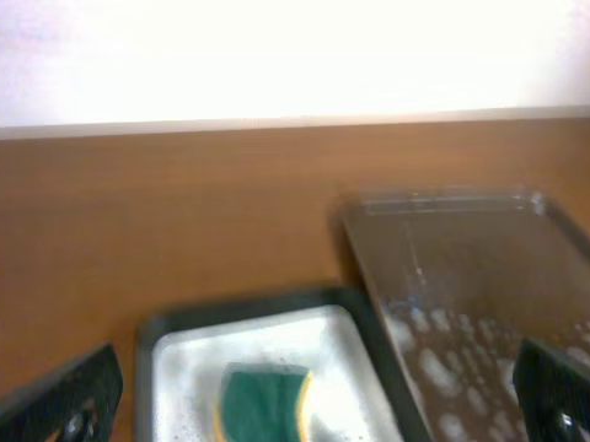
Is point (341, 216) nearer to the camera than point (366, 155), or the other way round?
point (341, 216)
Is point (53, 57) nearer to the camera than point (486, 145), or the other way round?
point (53, 57)
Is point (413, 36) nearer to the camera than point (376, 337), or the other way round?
point (376, 337)
